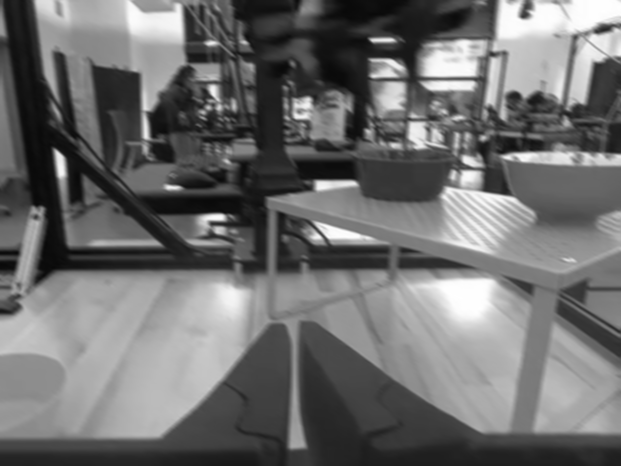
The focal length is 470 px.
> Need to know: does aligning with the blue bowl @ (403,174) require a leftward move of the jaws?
No.
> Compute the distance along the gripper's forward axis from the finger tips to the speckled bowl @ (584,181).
27.2cm.
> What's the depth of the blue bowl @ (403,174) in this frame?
50.9cm.
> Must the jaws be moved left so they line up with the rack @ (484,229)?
No.
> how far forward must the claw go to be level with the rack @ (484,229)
27.8cm.
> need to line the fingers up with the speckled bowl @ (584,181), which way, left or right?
Right.
